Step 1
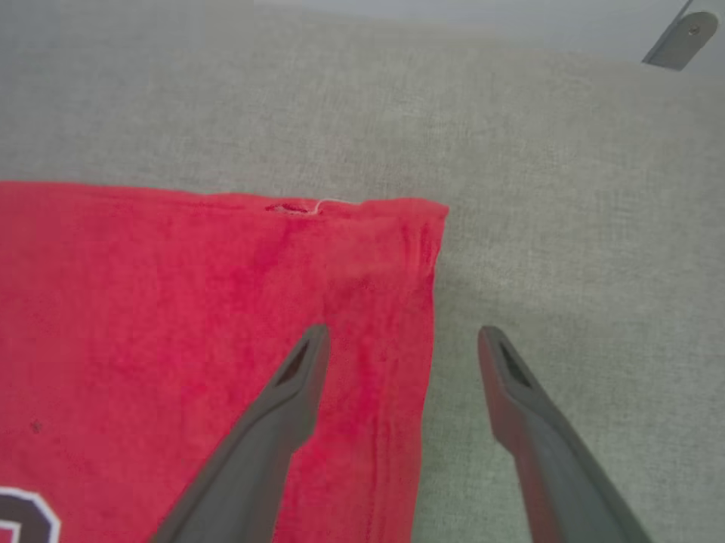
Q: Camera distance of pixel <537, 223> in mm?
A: 180 millimetres.
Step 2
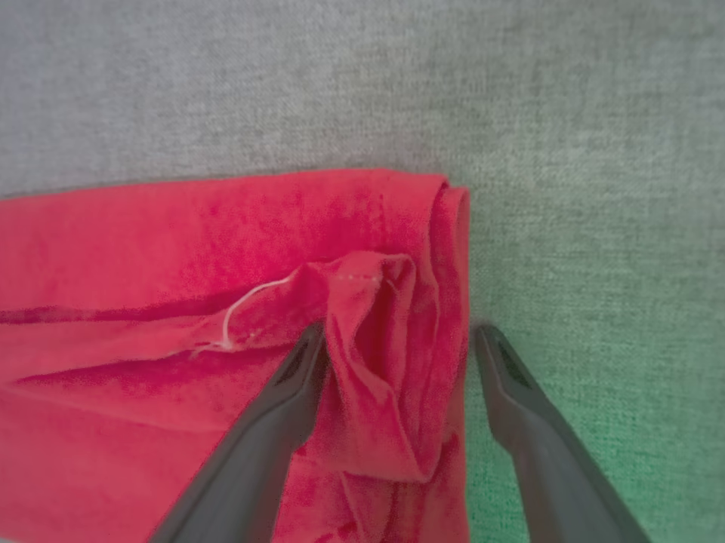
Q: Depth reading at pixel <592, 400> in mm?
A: 84 millimetres.
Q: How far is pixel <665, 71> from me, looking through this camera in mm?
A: 74 millimetres.
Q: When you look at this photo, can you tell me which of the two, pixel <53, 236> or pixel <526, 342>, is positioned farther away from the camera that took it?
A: Pixel <53, 236>.
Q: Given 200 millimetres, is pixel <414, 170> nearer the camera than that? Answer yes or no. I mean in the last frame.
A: Yes.
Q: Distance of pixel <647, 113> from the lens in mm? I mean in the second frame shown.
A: 75 millimetres.
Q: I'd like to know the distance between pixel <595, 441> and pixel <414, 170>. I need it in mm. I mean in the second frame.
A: 79 millimetres.
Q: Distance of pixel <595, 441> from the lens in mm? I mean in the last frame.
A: 84 millimetres.
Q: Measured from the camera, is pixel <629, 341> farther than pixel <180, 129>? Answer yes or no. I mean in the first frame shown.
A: No.
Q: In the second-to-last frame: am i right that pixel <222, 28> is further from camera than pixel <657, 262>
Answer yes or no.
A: Yes.
